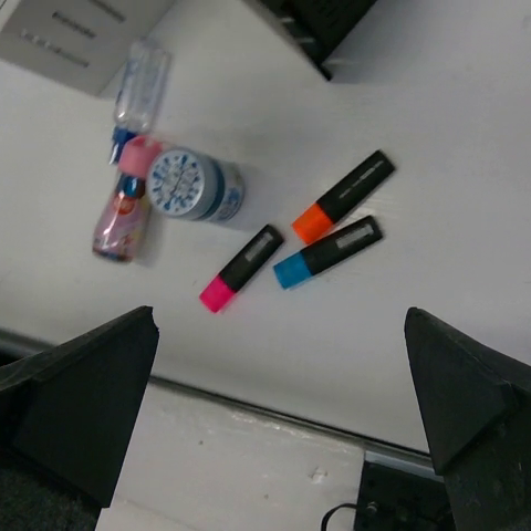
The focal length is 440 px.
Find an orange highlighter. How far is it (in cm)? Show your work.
Position in the image: (351, 190)
Edges: (299, 236), (388, 158)
Span in pixels = sqrt((388 - 299)**2 + (236 - 158)**2) = 118 px
Physical span ~ 10.4 cm
Depth = focal length * physical span / span in pixels = 440 * 10.4 / 118 = 38.8 cm
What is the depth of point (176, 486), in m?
0.469
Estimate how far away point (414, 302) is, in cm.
37.9
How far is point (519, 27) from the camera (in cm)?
34.4
